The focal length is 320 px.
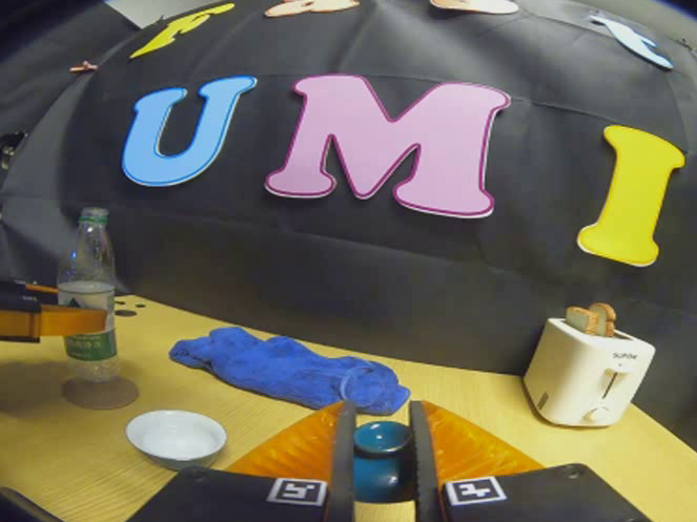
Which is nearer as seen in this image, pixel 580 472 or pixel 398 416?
pixel 580 472

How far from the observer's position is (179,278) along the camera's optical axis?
0.631 meters

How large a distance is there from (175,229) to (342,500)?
0.680 meters

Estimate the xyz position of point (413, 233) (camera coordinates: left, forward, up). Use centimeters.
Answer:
(-10.2, 50.1, 5.1)

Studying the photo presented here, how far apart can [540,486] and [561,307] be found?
20.85 inches

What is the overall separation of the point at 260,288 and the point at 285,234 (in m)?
0.128

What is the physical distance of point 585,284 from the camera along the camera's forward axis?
17.53 inches

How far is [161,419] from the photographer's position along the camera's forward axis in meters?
0.221

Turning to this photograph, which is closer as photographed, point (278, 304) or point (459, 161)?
point (459, 161)

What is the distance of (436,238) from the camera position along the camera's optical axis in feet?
1.624

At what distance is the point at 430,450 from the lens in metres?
0.085

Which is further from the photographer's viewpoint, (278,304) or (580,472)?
(278,304)

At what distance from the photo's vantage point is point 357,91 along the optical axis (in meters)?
0.471

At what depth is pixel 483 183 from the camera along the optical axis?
1.514 ft

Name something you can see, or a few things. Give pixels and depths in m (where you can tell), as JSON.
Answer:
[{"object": "blue towel", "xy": [288, 370], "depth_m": 0.414}, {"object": "white toaster", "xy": [589, 370], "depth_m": 0.295}, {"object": "white teacup", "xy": [176, 436], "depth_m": 0.212}, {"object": "bottle", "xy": [87, 291]}, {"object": "blue lid", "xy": [381, 444], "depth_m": 0.100}]

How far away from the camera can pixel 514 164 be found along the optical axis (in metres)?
0.445

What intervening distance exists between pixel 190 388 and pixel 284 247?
31.3 centimetres

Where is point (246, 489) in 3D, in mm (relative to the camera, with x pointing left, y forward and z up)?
(28, 55, -63)
